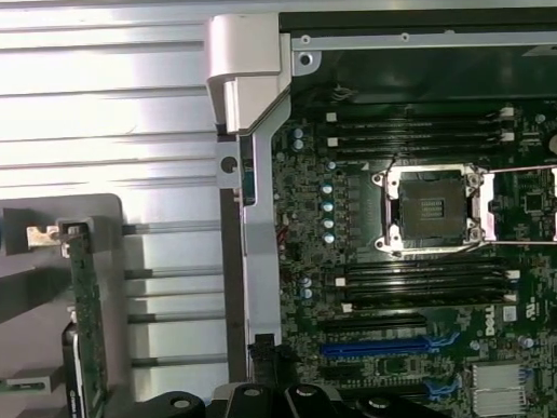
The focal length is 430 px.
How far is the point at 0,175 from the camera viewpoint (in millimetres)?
356

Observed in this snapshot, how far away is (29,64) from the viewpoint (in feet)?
1.177

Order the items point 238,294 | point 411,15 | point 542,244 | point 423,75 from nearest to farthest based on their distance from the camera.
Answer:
1. point 411,15
2. point 423,75
3. point 238,294
4. point 542,244

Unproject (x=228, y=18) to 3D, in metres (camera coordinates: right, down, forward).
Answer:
(-0.025, -0.092, 0.210)

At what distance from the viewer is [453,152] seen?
373 mm

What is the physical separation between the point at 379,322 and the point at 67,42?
36.1cm

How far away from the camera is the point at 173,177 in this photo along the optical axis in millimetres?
370

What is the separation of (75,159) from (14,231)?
7.9cm

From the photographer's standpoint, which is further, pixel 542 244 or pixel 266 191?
pixel 542 244

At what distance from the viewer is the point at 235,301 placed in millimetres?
355

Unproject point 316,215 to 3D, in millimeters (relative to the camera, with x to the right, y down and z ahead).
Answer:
(32, 6, 362)

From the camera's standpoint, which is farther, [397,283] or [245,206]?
[397,283]

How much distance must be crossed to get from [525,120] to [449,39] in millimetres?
206

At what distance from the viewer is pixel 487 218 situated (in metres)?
0.366

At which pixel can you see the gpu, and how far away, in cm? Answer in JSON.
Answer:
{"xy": [83, 321], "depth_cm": 29.1}

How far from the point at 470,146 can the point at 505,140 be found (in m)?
0.028

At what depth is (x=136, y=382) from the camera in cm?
36.4

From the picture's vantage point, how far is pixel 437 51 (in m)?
0.229
